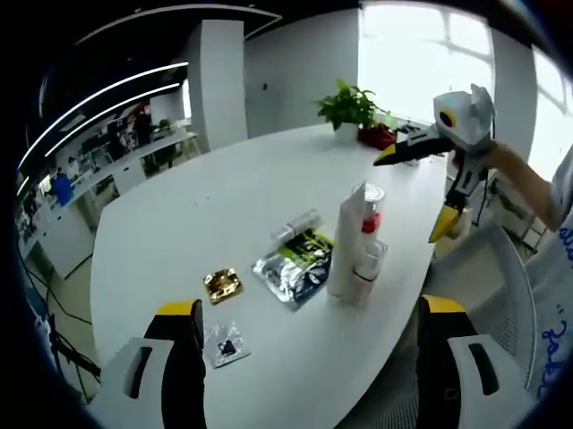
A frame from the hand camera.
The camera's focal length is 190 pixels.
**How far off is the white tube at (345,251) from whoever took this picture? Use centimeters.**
19.0 cm from the camera.

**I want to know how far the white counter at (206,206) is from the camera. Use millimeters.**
494 mm from the camera.

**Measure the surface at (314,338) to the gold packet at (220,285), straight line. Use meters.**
The distance is about 0.180 m.

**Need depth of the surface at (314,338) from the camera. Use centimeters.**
22.6 cm from the camera.

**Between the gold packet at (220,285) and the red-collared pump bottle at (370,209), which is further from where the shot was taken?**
Probably the gold packet.

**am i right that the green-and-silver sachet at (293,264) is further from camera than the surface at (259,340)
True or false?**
true

